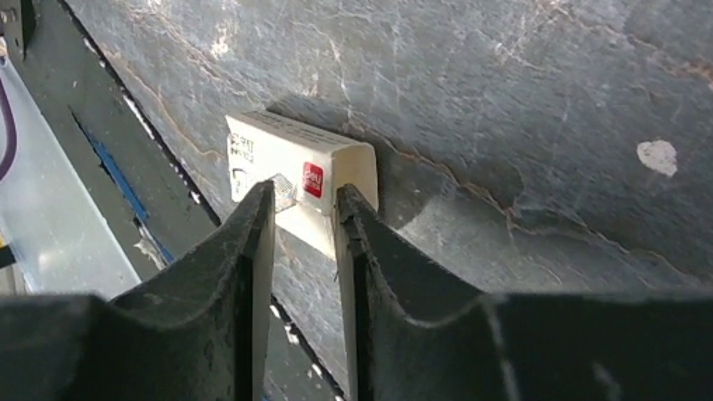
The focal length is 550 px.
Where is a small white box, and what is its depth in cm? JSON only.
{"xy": [310, 161], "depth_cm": 14.6}
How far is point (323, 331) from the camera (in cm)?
20.4
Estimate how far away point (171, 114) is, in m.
0.25
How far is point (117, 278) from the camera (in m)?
0.38
